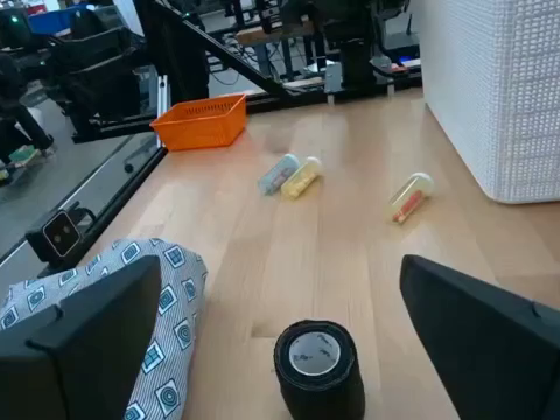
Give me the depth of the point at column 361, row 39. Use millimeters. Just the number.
662
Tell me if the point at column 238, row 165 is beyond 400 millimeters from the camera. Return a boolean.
True
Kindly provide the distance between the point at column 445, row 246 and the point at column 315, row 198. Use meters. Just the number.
0.152
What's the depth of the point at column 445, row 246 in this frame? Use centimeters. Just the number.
34.0
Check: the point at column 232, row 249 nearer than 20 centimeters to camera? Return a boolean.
False
